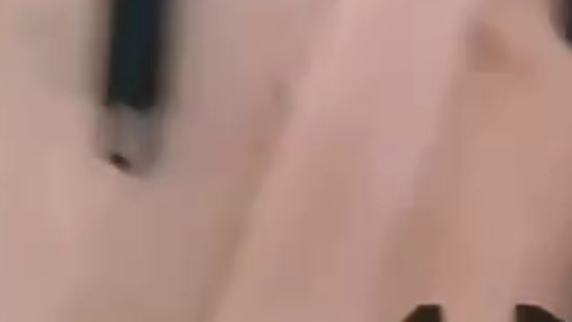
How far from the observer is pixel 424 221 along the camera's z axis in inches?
9.01

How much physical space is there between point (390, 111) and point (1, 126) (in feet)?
0.395

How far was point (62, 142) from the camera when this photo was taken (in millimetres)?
230

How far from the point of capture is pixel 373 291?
22.9 centimetres

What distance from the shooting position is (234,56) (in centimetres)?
23.0

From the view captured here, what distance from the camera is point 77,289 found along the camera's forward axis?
23.0 cm

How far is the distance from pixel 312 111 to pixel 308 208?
0.032 m

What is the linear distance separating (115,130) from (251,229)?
0.052 metres

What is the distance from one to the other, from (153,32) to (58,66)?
0.105 feet

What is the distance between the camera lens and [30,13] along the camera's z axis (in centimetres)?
23.1

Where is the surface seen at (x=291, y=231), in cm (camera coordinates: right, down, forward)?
(0.2, 2.4, 22.9)

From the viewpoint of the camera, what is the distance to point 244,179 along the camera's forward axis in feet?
0.754

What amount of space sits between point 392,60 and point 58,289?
130 millimetres

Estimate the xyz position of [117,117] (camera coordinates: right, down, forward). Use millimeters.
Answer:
(-51, -13, 230)

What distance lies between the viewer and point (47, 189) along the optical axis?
0.230 metres

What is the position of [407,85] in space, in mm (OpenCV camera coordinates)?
(41, -25, 229)

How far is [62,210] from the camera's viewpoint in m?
0.230

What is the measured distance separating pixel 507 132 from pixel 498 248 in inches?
1.60
